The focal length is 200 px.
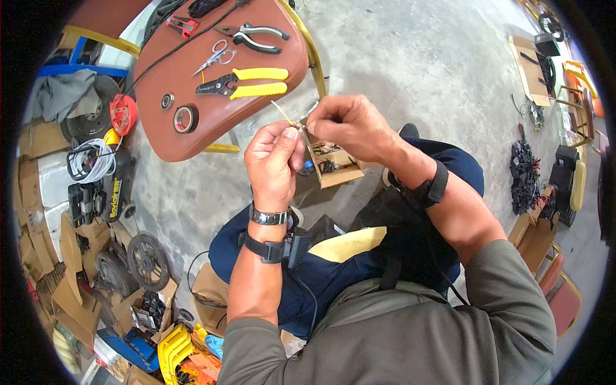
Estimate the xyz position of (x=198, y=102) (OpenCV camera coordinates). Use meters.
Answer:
(-0.201, -0.164, 0.275)

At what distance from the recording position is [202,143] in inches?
13.05

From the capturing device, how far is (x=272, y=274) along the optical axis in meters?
0.294

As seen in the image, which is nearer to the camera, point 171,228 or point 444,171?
point 444,171

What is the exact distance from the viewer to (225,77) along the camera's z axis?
0.854 ft

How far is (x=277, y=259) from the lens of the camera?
0.947 feet

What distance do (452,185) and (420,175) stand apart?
0.187 feet

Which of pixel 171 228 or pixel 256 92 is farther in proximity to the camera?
pixel 171 228

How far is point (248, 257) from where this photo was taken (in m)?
0.283

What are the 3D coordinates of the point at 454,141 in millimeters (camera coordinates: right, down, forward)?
(620, -239, 676)

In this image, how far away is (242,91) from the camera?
0.867 ft

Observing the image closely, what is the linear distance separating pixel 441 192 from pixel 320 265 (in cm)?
32.4

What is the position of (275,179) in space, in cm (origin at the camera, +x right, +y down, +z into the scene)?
(-4.8, -2.0, 24.8)

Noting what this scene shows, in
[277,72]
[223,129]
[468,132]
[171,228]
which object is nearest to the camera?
[277,72]

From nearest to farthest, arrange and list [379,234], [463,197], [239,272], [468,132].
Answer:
[463,197] → [239,272] → [379,234] → [468,132]

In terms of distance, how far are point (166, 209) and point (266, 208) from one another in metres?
0.975

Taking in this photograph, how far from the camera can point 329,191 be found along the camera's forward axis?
0.783 m

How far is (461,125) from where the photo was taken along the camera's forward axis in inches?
25.69

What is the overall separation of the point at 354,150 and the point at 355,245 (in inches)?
14.34

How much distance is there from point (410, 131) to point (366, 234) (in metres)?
0.424

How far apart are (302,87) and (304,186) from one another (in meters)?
0.396

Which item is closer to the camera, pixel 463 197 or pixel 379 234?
pixel 463 197

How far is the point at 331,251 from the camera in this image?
0.539m
